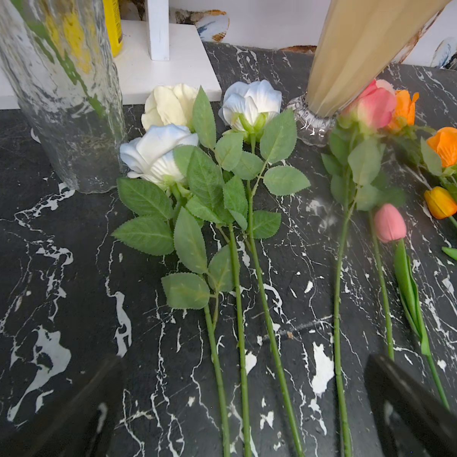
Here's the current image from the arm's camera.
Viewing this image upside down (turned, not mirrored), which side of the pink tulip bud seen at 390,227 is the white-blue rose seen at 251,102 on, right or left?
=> right
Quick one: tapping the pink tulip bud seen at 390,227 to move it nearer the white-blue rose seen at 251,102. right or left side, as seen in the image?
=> right
